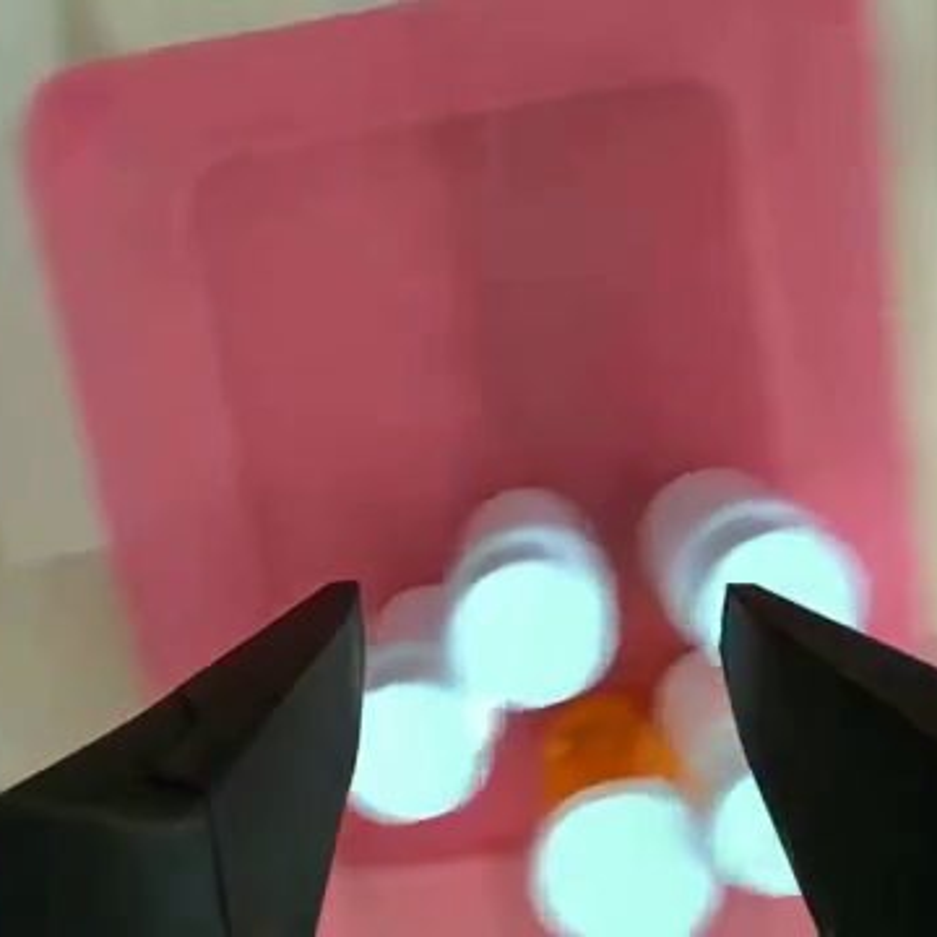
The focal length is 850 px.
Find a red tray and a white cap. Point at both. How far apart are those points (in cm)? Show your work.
Red tray: at (464, 238), depth ≈ 25.0 cm
White cap: at (620, 870), depth ≈ 20.4 cm
Difference across the image ≈ 17.1 cm
Depth difference = 25.0 − 20.4 = 4.6 cm
Total distance = √(difference across the image² + depth difference²) = √(17.1² + 4.6²) = 17.7 cm
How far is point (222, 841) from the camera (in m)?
0.061
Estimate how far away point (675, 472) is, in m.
0.258
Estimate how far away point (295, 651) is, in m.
0.083
